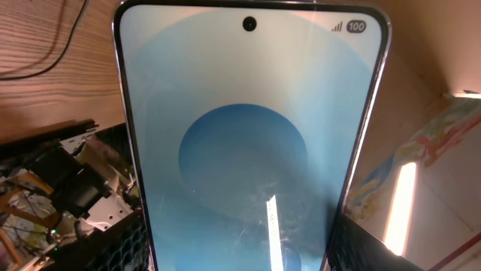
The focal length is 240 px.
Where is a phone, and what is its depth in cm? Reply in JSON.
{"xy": [251, 74], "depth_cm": 6.9}
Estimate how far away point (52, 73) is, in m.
0.350
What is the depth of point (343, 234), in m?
0.080
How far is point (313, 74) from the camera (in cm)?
6.7
